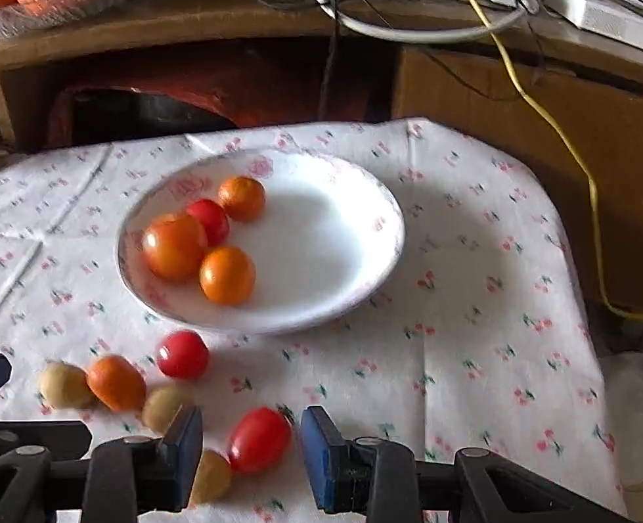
dist the spot at pixel 334,161 to the spot at pixel 539,221 in millimetres? A rough figure will do. Number only.
160
Give the pixel coordinates of a red tomato.
260,439
Can the camera see the wooden desk right now?
Yes.
Tell me how far into the scene the white cherry-print cloth at 477,341 sits, measured from the camera. Report lengths in millimetres. A rough figure will do. Number only.
272
At which pixel can you see an orange fruit, and how far away, in millimetres?
115,384, 221 millimetres
